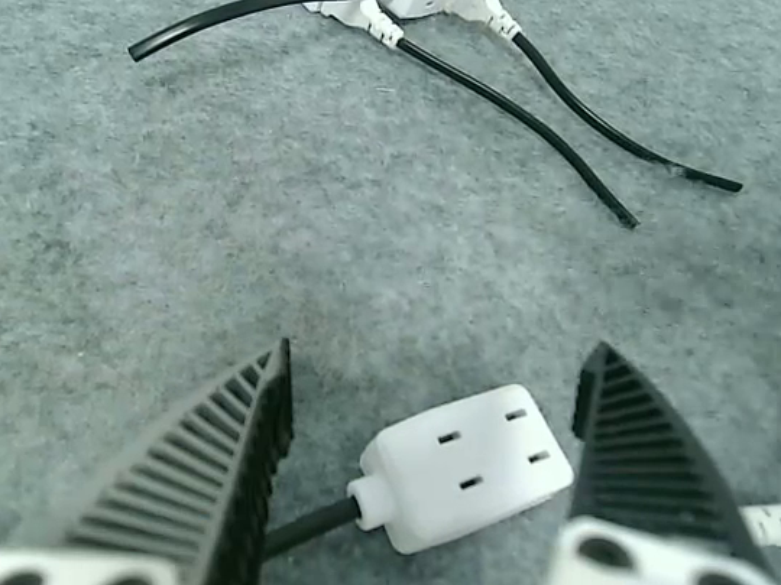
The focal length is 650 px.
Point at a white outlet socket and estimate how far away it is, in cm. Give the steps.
Pixel: (469, 467)
Opposite edges: (360, 507), (550, 431)
Span in the image = sqrt((550 - 360)^2 + (507 - 431)^2) = 205 px
Real span: about 5.6 cm
Depth = focal length * real span / span in the image = 650 * 5.6 / 205 = 17.8 cm
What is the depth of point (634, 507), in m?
0.087
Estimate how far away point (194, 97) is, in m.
0.251
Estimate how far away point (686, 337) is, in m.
0.238
